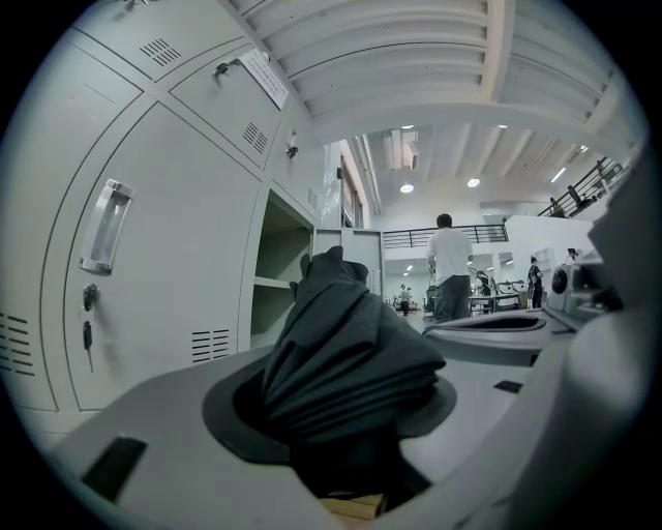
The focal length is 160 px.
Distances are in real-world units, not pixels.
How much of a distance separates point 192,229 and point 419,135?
17.762ft

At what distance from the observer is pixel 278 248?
2.181 ft

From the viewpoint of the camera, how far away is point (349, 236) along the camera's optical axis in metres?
0.548

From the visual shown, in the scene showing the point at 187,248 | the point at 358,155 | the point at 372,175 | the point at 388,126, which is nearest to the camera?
the point at 187,248

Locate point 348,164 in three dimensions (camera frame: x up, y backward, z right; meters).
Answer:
(2.710, -3.807, 0.477)

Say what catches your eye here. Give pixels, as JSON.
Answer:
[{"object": "umbrella", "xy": [347, 357]}]

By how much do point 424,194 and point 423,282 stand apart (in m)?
3.322

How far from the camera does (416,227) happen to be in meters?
5.241

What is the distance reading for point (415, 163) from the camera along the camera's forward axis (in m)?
3.793

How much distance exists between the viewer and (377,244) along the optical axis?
548 mm

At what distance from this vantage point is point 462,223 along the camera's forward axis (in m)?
4.608

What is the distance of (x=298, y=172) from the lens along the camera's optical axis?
0.459 metres

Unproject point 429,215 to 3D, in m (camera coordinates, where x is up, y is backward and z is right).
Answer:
(1.780, -5.097, 3.686)

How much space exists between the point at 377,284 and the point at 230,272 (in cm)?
42.9

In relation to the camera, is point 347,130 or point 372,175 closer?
point 347,130

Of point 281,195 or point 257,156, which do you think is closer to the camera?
point 257,156

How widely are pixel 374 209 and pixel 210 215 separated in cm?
629.4

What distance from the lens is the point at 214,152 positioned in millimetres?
200
